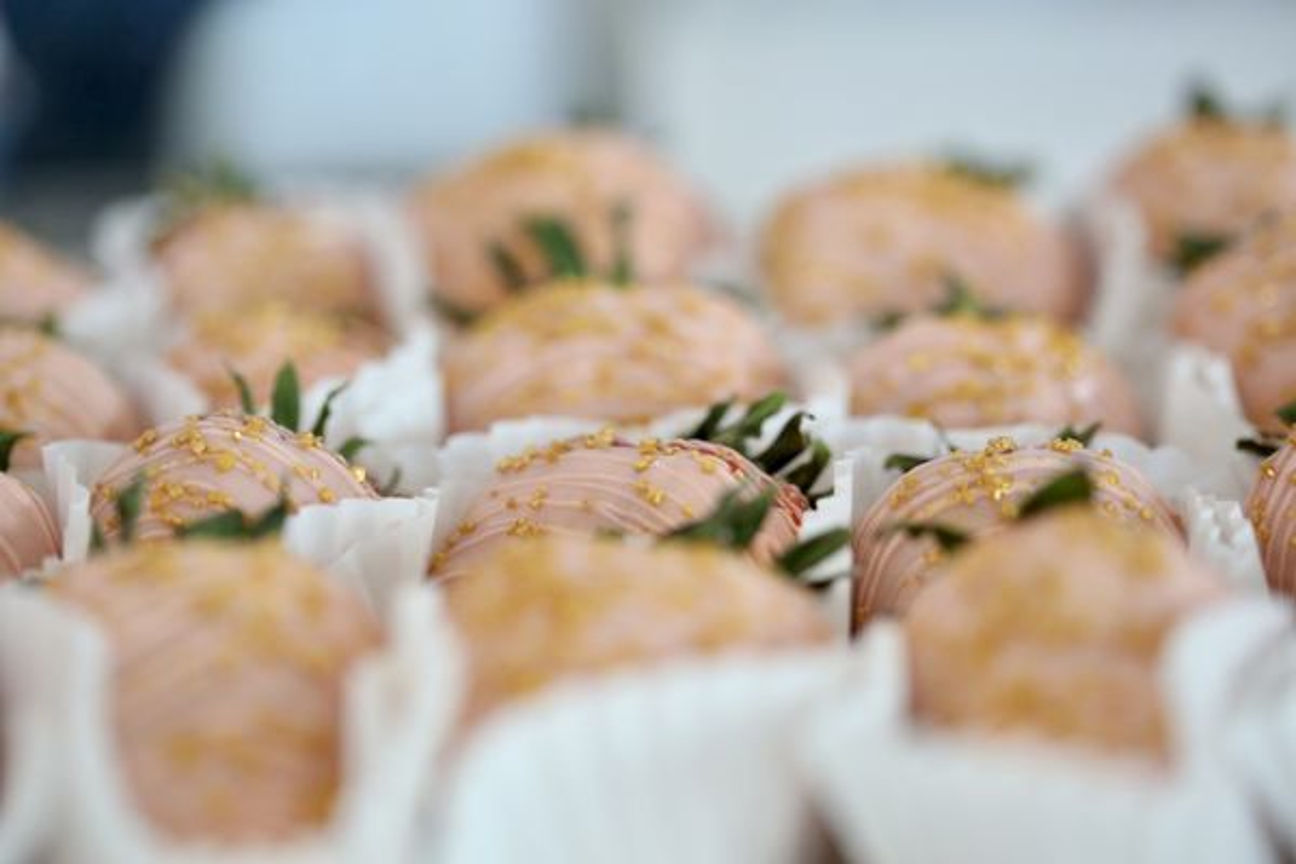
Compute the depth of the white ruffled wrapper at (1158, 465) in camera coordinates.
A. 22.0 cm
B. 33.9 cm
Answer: B
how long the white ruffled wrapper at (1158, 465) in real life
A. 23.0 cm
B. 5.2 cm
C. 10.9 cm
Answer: B
